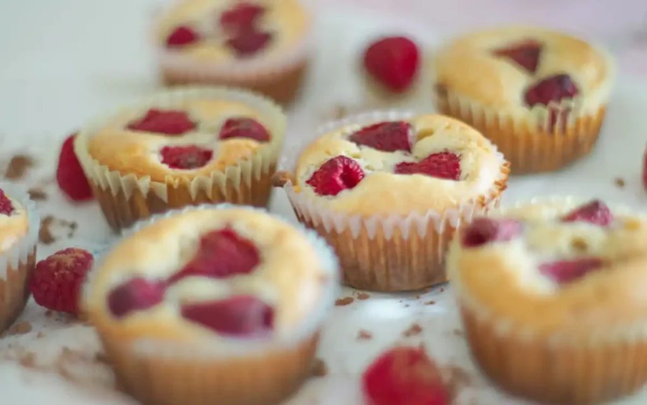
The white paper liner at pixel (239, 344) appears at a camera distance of 31.9 centimetres.
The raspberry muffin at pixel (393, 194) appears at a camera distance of 37.7 centimetres.
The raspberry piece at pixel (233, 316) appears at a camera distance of 32.0 centimetres.
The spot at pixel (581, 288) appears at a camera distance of 32.0 centimetres.
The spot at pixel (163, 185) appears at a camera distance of 40.1 centimetres.
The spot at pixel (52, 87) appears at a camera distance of 50.7 centimetres.
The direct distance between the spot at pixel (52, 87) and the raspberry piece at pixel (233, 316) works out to 22.2 centimetres.
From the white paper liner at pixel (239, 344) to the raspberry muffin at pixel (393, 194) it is 8.3 centimetres.
